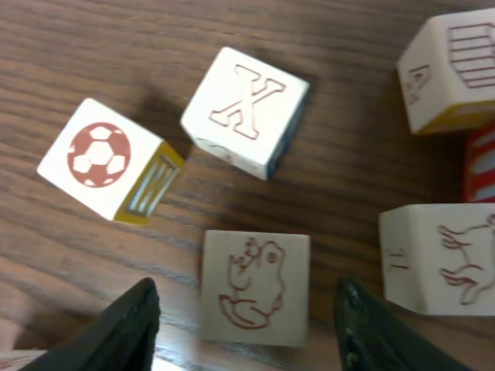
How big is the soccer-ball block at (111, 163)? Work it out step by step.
Physical span: about 3.8 cm
Edges: (62, 131), (160, 196)
Apparent span = sqrt((160 - 62)^2 + (196 - 131)^2) = 118 px
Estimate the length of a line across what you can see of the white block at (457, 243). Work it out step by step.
Physical span: about 2.9 cm
Edges: (457, 204), (457, 314)
Apparent span = 314 - 204 = 110 px
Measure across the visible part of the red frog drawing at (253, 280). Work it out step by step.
Physical span: about 2.3 cm
Edges: (246, 328), (259, 245)
Apparent span = sqrt((259 - 246)^2 + (328 - 245)^2) = 84 px
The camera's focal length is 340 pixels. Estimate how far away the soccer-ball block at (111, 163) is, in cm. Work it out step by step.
Depth = focal length * physical span / apparent span = 340 * 3.8 / 118 = 10.9 cm
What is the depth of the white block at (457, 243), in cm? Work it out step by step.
Depth = focal length * physical span / apparent span = 340 * 2.9 / 110 = 9.0 cm
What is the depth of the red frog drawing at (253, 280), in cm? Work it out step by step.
Depth = focal length * physical span / apparent span = 340 * 2.3 / 84 = 9.3 cm
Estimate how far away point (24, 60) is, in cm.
14.8
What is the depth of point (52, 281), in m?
0.128
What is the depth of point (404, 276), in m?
0.098
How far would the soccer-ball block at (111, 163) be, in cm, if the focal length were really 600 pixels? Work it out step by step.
Depth = focal length * physical span / apparent span = 600 * 3.8 / 118 = 19.3 cm
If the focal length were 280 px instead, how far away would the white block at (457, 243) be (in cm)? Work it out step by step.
Depth = focal length * physical span / apparent span = 280 * 2.9 / 110 = 7.4 cm
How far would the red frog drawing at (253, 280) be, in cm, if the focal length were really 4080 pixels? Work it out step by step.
Depth = focal length * physical span / apparent span = 4080 * 2.3 / 84 = 111.7 cm
